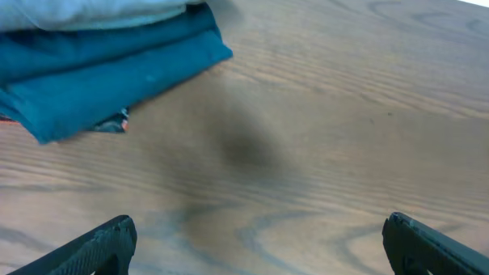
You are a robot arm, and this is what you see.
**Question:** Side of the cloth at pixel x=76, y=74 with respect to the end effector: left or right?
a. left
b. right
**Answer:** a. left

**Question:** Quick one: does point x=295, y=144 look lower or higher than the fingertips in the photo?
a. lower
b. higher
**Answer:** b. higher

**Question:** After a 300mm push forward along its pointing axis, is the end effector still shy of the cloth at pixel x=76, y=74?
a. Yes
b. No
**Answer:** b. No

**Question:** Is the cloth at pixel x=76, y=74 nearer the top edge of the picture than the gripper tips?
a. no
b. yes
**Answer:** b. yes

